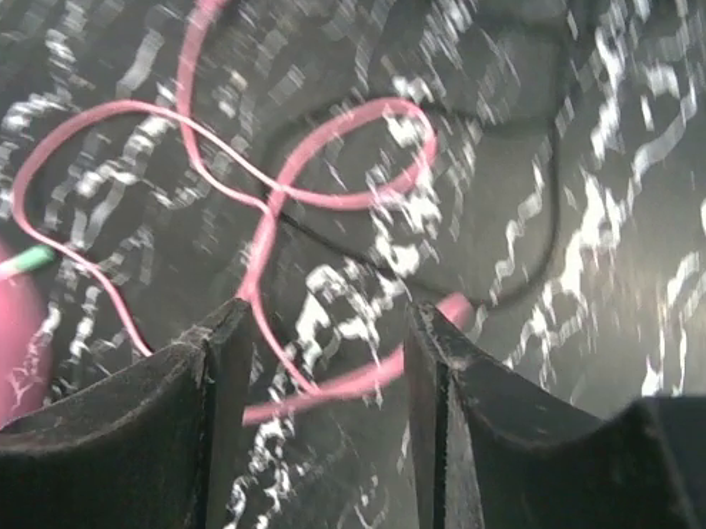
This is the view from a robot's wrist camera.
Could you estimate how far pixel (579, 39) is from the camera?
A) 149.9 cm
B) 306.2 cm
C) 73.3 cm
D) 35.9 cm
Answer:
D)
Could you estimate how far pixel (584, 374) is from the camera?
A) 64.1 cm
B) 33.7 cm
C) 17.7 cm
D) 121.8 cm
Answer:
B)
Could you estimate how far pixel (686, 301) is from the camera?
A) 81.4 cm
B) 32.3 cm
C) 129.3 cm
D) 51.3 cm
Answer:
B)
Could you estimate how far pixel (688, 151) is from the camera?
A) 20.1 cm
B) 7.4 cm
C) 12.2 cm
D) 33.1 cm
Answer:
D)
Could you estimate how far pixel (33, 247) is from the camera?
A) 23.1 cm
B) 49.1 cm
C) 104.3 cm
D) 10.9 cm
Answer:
B)
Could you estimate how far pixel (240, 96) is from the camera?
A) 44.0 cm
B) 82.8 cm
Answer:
A)
